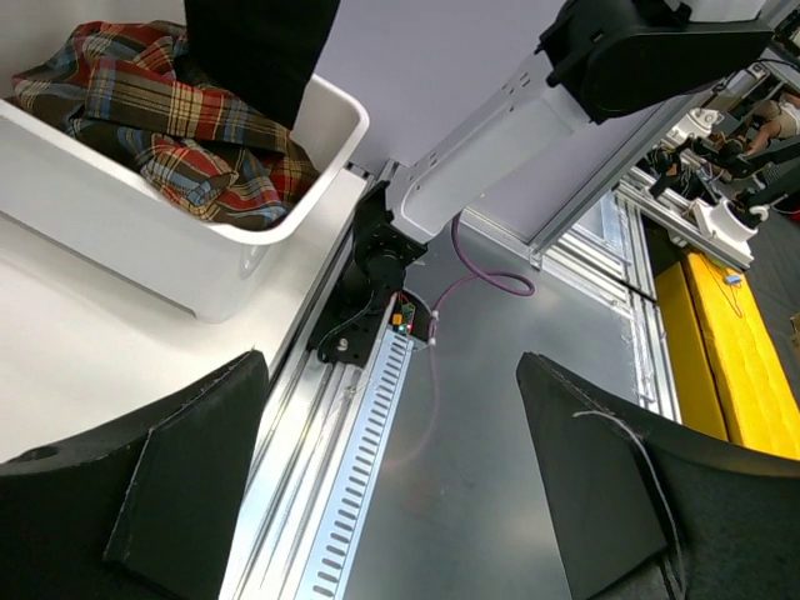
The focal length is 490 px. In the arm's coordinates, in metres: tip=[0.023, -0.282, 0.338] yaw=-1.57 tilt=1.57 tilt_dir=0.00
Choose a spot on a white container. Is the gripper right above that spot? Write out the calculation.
White container: pixel (63, 188)
Spot straight below the gripper: (213, 572)
Offset right in the image ≈ -0.195 m
Offset up in the image ≈ 0.236 m
Image right, in the arm's axes = (cos(yaw), sin(yaw)) = (cos(-1.57), sin(-1.57)) = (0.001, -1.000)
Image up, in the arm's axes = (-sin(yaw), cos(yaw)) = (1.000, 0.001)
Move = offset right × image right + offset up × image up = -0.195 × (0.001, -1.000) + 0.236 × (1.000, 0.001) = (0.236, 0.195) m
Target = tip + move = (0.023, -0.282) + (0.236, 0.195) = (0.259, -0.087) m
Distance to move = √(0.236² + 0.195²) = 0.306 m
Lined up (within 0.02 m)? 0.306 ≥ 0.02, so no
